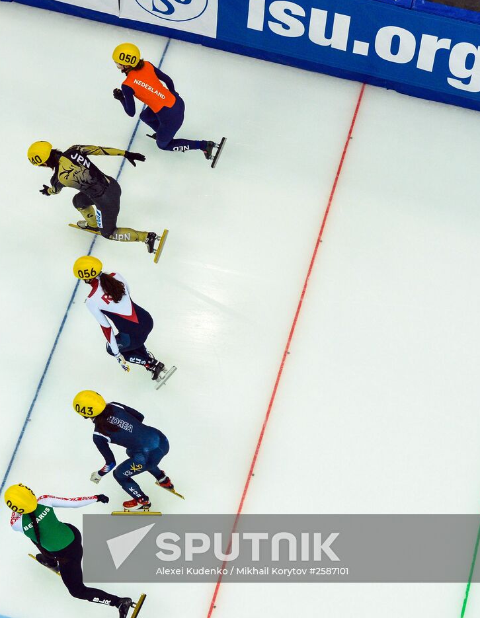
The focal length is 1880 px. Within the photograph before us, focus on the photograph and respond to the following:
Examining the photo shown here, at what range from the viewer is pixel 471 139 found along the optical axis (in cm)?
1787

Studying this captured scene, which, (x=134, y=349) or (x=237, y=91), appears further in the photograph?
(x=237, y=91)

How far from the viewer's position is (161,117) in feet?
54.3

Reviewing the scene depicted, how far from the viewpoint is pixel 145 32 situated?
19.0 m

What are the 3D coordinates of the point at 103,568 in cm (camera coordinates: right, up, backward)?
(-107, -203, -1473)

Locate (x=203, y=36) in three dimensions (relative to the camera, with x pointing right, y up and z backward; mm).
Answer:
(-356, 2691, -18616)

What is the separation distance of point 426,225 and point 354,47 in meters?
1.93

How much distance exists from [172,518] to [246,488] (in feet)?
2.10

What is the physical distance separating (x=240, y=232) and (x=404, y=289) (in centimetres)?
163

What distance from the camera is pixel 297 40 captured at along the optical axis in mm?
17977

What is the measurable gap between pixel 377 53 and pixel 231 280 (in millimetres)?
2726

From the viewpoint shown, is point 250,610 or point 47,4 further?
point 47,4

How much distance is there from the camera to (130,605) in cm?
1405

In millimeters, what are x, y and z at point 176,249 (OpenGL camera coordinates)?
(-570, 538, -17016)

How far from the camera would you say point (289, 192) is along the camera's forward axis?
57.3 feet

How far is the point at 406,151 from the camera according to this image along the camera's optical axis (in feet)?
58.5

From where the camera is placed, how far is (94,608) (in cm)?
1443

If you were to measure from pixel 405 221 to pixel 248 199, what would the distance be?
1464 mm

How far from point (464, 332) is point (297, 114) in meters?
3.21

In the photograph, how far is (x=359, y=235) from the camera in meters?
17.1

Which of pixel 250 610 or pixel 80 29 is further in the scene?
pixel 80 29
